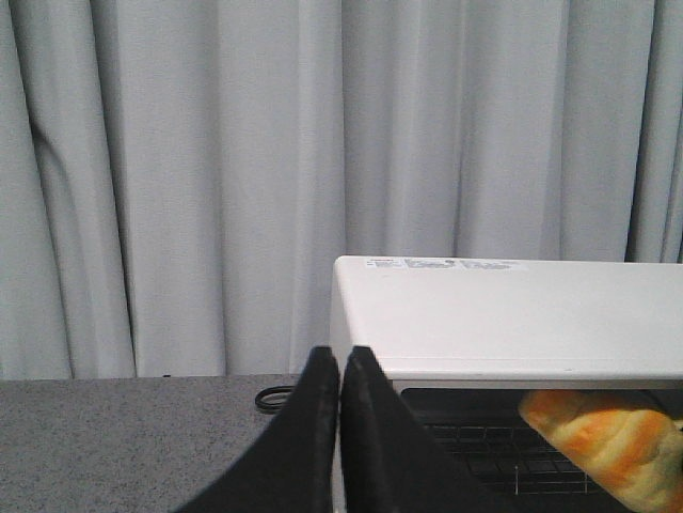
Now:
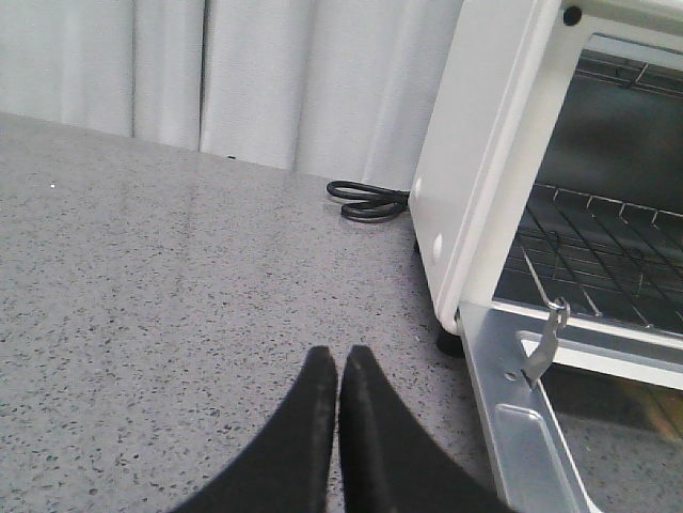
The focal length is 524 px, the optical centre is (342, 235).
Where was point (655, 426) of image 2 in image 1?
out of view
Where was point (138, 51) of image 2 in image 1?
[67, 307]
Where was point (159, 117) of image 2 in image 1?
[95, 355]
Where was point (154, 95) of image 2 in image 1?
[87, 339]
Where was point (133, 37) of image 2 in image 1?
[61, 296]
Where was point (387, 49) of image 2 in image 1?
[289, 263]
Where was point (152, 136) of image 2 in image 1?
[90, 372]
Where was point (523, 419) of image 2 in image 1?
out of view
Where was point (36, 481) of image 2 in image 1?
out of view
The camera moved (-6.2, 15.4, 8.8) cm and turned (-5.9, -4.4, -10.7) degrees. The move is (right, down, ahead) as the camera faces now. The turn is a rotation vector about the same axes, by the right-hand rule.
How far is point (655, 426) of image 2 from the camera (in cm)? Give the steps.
Match in image 1: out of view, so can't triangulate
Depth by eye ≈ 28.5 cm
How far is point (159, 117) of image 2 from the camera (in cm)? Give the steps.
Match in image 1: (95, 355)
Lens distortion: small
With the camera's turn undone = (95, 355) rotated by (5.9, 4.4, 10.7) degrees = (133, 255)
Parallax in y = 255 - 117 = 138 px
Pixels from centre = 255 - 235 = 20 px
Depth = (focal length * move down - pixels from centre * move ahead) / parallax = (524 * 15.4 - 20 * 8.8) / 138 = (8069.6 - 176) / 138 = 7893.6 / 138 = 57.2 cm
